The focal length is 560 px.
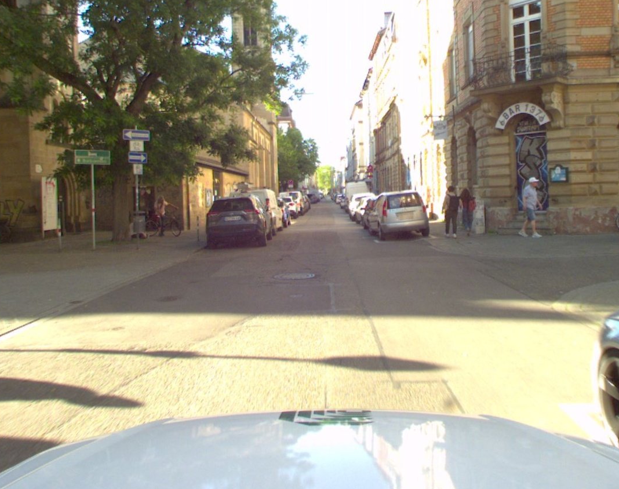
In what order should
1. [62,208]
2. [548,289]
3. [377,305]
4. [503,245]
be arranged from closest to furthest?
[377,305] → [548,289] → [503,245] → [62,208]

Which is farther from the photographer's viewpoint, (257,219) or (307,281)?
(257,219)

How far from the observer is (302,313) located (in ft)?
24.0

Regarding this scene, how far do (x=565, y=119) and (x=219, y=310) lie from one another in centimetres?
1342

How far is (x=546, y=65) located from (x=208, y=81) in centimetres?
1019

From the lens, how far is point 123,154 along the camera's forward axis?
1790cm

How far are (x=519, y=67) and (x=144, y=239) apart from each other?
14382 mm

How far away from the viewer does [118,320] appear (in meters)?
7.28

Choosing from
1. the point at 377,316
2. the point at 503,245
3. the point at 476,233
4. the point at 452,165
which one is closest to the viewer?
the point at 377,316

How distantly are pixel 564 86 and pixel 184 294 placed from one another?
43.5ft

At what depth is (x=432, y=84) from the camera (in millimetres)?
28535

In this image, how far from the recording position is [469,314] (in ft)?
22.8

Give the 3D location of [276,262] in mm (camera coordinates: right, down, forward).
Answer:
(-773, 392, 13468)

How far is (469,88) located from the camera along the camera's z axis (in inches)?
798

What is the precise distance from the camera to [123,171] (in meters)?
18.6

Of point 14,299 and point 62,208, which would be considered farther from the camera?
point 62,208

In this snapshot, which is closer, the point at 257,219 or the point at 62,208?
the point at 257,219

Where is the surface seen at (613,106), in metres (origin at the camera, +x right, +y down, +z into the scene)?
(9.06, -4.05, 16.29)

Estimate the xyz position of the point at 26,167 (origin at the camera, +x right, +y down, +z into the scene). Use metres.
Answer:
(-10.64, -2.87, 21.17)

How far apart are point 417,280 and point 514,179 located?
33.1ft

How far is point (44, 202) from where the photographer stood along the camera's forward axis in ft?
70.8

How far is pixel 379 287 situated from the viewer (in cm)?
905

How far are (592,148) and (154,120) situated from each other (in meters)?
13.6
